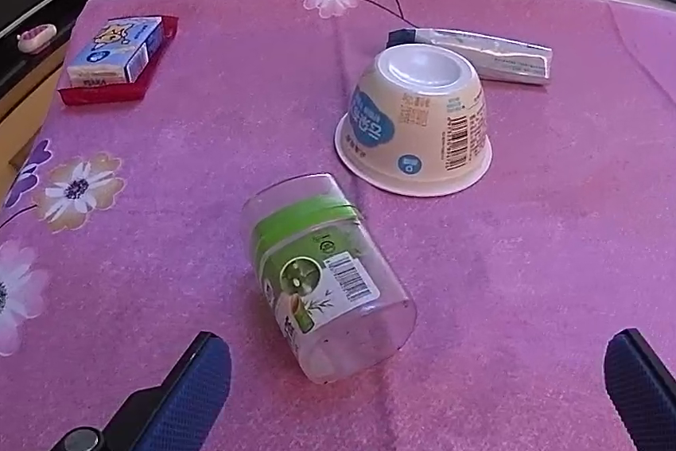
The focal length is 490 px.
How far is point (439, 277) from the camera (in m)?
0.228
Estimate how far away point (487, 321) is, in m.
0.214
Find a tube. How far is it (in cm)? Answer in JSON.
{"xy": [497, 58], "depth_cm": 34.0}
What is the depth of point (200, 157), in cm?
26.9
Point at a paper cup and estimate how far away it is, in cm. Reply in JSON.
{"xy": [413, 130], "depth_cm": 24.4}
